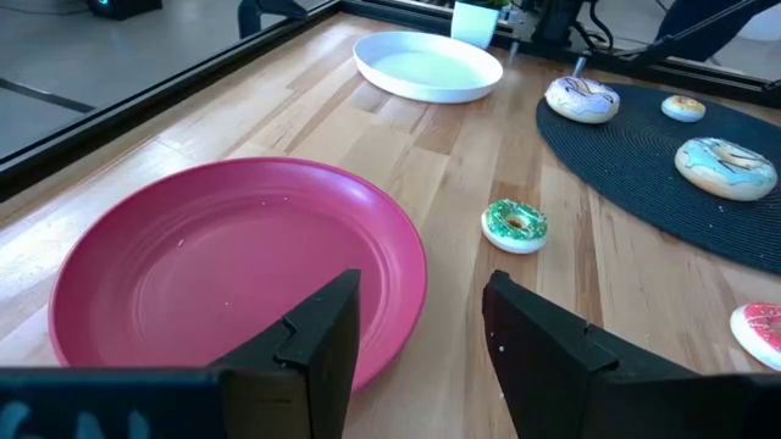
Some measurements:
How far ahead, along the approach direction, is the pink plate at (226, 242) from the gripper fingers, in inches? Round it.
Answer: around 6 in
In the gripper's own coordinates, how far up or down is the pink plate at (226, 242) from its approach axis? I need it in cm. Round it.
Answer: 5 cm down
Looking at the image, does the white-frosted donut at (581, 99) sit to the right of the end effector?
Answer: yes
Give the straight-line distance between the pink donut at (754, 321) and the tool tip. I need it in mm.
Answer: around 264 mm
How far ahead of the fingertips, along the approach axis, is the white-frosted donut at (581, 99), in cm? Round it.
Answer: around 38 cm
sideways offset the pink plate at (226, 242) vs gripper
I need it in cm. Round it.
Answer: 12 cm to the left
